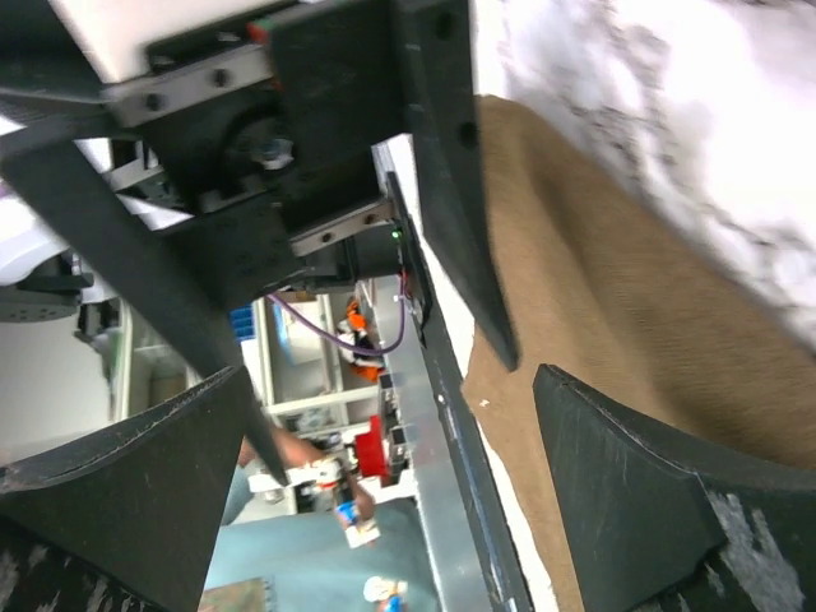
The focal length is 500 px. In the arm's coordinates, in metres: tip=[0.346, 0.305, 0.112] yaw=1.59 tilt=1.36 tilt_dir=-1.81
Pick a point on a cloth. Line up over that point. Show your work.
Cloth: at (616, 302)
Going straight down, the gripper lands at: (663, 329)
Gap right in the image ≈ -0.025 m
Gap up in the image ≈ -0.007 m (as if seen from straight overhead; perspective puts the point's pixel above the landing spot)
Image right, in the arm's axes = (cos(yaw), sin(yaw)) = (cos(1.59), sin(1.59)) = (-0.019, 1.000)
Image up, in the arm's axes = (-sin(yaw), cos(yaw)) = (-1.000, -0.019)
Move = gap right × image right + gap up × image up = -0.025 × (-0.019, 1.000) + (-0.007) × (-1.000, -0.019) = (0.007, -0.025) m
New position = tip + move = (0.346, 0.305) + (0.007, -0.025) = (0.353, 0.280) m
Length of the move = √(0.007² + (-0.025)²) = 0.026 m
Already lined up (within 0.02 m)? 0.026 ≥ 0.02, so no
